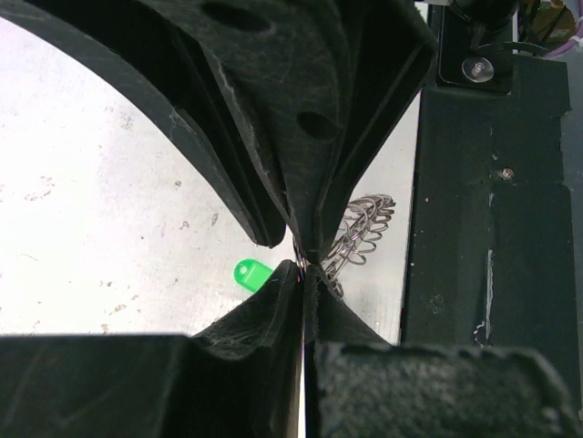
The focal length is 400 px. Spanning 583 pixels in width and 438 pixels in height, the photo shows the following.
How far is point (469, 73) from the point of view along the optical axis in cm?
36.0

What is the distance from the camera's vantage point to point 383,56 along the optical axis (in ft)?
0.26

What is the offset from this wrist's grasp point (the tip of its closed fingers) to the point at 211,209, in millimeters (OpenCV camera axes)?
(-69, -26, 177)

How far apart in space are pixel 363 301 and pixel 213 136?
228 millimetres

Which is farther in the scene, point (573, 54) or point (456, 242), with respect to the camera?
point (573, 54)

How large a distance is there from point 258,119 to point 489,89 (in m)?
0.35

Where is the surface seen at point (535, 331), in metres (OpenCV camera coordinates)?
(0.187, 0.086, 0.287)

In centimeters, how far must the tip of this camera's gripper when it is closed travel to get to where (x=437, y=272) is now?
19.3

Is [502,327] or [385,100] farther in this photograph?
[502,327]

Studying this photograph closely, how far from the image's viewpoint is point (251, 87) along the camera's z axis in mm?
68

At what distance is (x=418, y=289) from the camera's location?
30.1 centimetres

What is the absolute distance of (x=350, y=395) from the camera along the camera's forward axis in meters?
0.03

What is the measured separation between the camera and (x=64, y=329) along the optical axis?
11.68 inches

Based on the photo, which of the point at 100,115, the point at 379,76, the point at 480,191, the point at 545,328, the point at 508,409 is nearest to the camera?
the point at 508,409

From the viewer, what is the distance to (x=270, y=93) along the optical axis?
0.07m

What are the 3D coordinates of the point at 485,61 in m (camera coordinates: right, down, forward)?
(0.185, -0.150, 0.364)

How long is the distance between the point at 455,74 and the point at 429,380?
0.39 meters

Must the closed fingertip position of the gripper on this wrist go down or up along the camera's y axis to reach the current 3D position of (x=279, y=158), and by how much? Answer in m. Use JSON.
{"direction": "up", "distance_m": 0.033}

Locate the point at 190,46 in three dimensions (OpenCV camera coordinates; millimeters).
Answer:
(-21, -36, 83)

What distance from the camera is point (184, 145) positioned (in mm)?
105

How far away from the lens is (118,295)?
304 millimetres

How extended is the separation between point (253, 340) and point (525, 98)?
1.271 feet

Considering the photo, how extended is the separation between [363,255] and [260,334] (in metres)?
0.24

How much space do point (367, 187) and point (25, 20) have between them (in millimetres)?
283

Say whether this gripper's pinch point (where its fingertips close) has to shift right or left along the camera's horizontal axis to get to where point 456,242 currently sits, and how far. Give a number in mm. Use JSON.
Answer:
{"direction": "right", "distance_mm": 130}

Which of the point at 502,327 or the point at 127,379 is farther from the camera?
the point at 502,327

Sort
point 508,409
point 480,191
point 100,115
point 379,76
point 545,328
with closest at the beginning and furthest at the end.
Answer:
point 508,409
point 379,76
point 545,328
point 480,191
point 100,115
